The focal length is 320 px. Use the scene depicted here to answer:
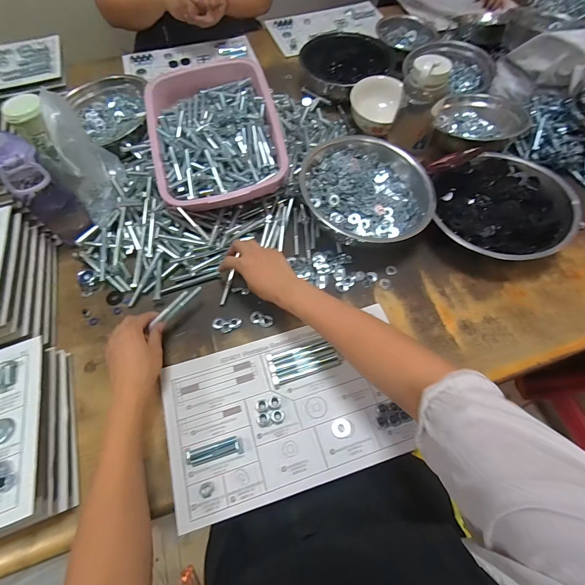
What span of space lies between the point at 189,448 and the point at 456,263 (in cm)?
55.4

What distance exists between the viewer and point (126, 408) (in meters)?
0.396

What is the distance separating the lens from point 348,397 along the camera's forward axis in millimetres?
485

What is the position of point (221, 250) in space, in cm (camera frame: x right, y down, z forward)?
(-13.1, -7.8, 58.9)

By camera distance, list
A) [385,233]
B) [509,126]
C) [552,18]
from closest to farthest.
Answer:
1. [385,233]
2. [509,126]
3. [552,18]

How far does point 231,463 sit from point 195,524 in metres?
0.080

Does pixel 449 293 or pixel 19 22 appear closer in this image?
pixel 449 293

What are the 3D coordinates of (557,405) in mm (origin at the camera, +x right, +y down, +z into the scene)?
(891, 381, 1069)

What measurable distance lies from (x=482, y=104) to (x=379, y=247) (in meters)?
0.426

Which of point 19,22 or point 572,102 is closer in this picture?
point 572,102

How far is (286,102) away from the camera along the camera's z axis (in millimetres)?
703

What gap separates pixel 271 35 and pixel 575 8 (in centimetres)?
96.1

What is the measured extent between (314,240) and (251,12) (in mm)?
847

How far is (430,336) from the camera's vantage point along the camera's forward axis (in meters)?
0.541

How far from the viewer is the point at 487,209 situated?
25.04 inches

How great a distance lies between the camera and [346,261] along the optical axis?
0.611m

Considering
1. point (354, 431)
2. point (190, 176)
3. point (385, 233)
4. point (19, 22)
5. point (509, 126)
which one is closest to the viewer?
point (354, 431)

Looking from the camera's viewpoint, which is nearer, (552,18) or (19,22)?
(552,18)

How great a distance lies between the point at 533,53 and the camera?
72.4 cm

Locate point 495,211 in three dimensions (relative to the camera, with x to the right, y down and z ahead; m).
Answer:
(0.406, -0.162, 0.638)

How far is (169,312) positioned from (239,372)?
5.84 inches

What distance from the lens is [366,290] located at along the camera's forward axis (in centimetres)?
57.6

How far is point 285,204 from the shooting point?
0.639 m
